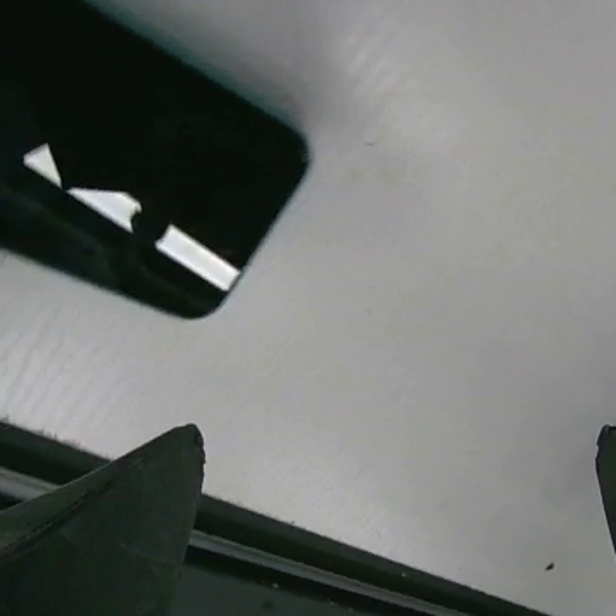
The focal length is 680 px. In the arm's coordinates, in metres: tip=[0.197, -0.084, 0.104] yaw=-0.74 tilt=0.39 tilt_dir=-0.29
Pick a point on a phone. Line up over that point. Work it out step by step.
Phone: at (75, 168)
Spot straight below the gripper: (298, 229)
Error right in the image ≈ -0.059 m
Error up in the image ≈ 0.032 m
Image right, in the arm's axes = (cos(yaw), sin(yaw)) = (cos(-0.74), sin(-0.74)) = (0.738, -0.674)
Image up, in the arm's axes = (-sin(yaw), cos(yaw)) = (0.674, 0.738)
Move = error right × image right + error up × image up = -0.059 × (0.738, -0.674) + 0.032 × (0.674, 0.738) = (-0.022, 0.063) m
Goal = tip + move = (0.197, -0.084) + (-0.022, 0.063) = (0.175, -0.021) m
Distance to move = √((-0.022)² + 0.063²) = 0.067 m
Lined up before moving (within 0.02 m)? 0.067 ≥ 0.02, so no
